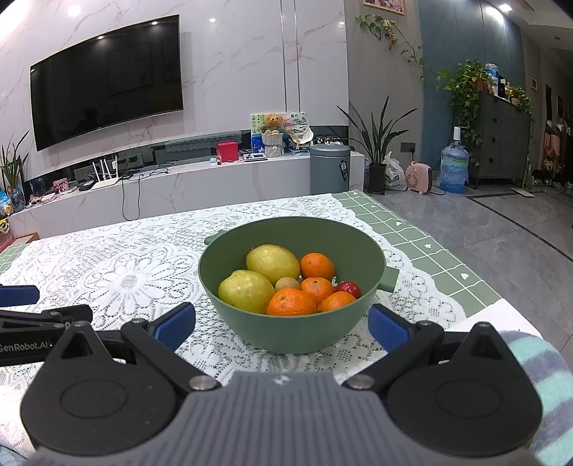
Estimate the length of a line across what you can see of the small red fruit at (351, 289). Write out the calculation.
Actual span ≈ 2.7 cm
Opposite edges: (337, 284), (360, 292)
Span in pixels = sqrt((360 - 337)^2 + (292 - 284)^2) = 24 px
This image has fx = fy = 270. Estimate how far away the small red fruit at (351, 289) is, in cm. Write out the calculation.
Depth = focal length * actual span / span in pixels = 270 * 2.7 / 24 = 30.4 cm
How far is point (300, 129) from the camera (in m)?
1.785
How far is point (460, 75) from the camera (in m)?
1.743
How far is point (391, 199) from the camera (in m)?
1.868
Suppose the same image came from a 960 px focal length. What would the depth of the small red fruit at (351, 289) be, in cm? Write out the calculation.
Depth = focal length * actual span / span in pixels = 960 * 2.7 / 24 = 108.0 cm
